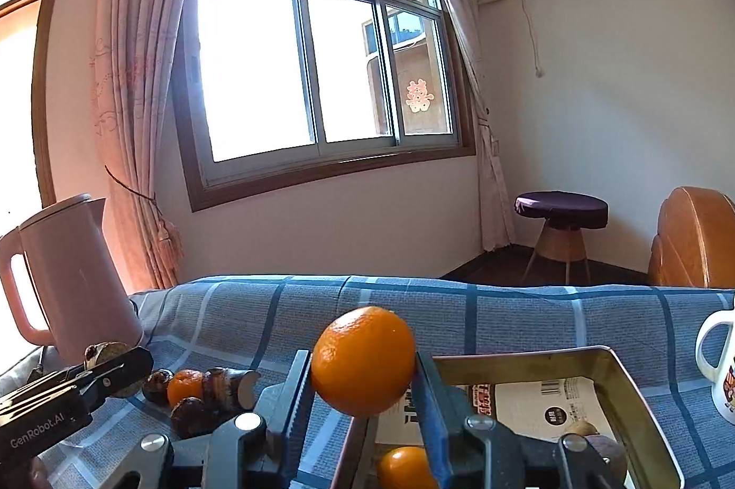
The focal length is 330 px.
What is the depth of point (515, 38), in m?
1.702
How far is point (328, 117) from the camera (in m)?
1.423
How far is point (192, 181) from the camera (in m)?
1.003
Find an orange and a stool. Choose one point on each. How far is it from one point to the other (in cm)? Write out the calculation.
Orange: at (364, 356), depth: about 10.4 cm
Stool: at (567, 214), depth: about 150.8 cm
Difference across the image: about 119.8 cm
Depth difference = 150.8 - 10.4 = 140.4 cm
Distance = sqrt(difference across the image^2 + depth difference^2) = sqrt(119.8^2 + 140.4^2) = 184.6 cm
